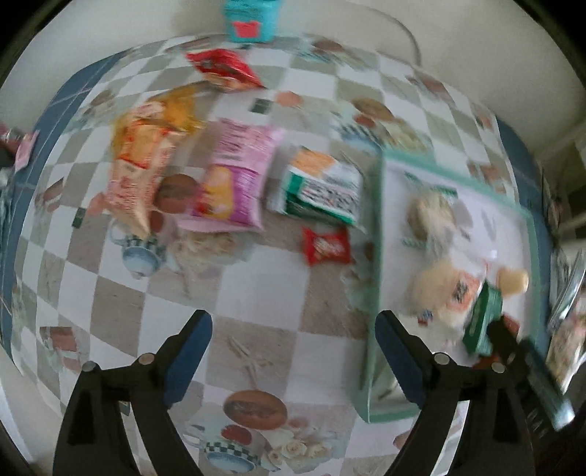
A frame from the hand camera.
<question>Depth check: is the red packet at (223,67) in front of the orange packet at (143,164) from the camera's point of view? Answer in JSON.</question>
<answer>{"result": false}</answer>
<question>What depth does the camera see the tray at (381,256) at? Measure in cm. Answer in JSON.</question>
<answer>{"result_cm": 15.1}</answer>
<question>The green-white packet at (322,190) from the small red candy at (325,245), distance? Measure in cm. Answer in JSON.</question>
<answer>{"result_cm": 4.1}</answer>
<question>From this vantage point, how far off is the pink packet at (234,175)? Measure in cm. Answer in JSON.</question>
<answer>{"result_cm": 14.9}</answer>
<question>How far is it from the spot at pixel (268,243) over to the tray at (381,256)? Measure in cm. Answer in JSON.</question>
<answer>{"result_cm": 8.7}</answer>
<question>If you stretched a string from the pink packet at (234,175) straight to the orange packet at (143,164), how long would it be? Measure in cm. Answer in JSON.</question>
<answer>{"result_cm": 7.5}</answer>
